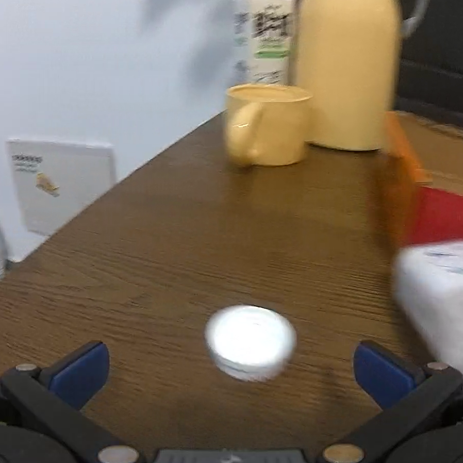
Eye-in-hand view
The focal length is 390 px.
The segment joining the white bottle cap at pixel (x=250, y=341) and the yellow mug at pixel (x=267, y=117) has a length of 26.7 centimeters.
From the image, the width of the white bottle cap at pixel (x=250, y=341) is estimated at 4.5 centimeters.
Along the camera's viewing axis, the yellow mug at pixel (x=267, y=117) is 38.3 centimeters out.
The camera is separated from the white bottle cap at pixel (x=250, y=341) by 18.9 centimeters.
